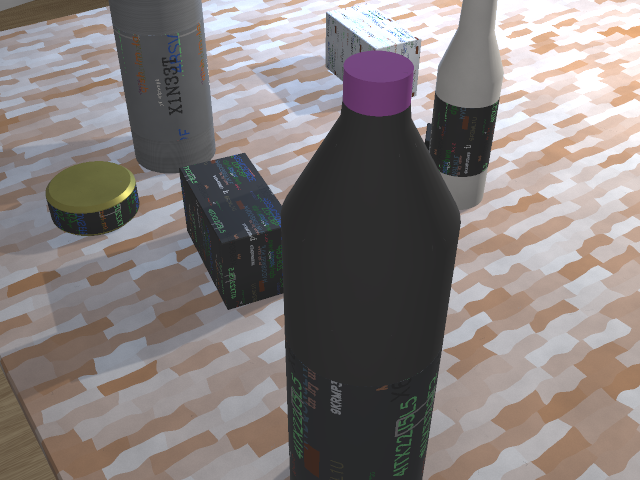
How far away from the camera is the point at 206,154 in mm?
826

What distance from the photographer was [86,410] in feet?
1.88

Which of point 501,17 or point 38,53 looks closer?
point 38,53

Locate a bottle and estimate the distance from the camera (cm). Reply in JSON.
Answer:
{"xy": [366, 285], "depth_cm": 34.8}

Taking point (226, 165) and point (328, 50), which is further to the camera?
point (328, 50)

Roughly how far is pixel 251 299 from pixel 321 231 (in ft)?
1.06

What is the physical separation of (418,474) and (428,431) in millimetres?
34

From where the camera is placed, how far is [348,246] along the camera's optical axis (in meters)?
0.34

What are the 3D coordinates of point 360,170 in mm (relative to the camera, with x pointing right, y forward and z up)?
(18, 335, 30)

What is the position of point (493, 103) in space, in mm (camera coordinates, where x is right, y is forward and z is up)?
(158, 702, 125)

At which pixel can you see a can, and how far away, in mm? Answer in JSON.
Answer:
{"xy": [92, 198], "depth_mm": 721}

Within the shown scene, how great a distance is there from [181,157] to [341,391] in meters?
0.47

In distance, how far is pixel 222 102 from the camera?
937 millimetres

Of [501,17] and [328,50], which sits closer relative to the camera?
[328,50]

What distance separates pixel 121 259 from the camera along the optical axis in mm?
707

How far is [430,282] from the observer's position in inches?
14.13

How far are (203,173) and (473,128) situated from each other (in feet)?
0.82

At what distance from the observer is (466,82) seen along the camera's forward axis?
2.235 feet

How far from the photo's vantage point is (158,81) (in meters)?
0.75
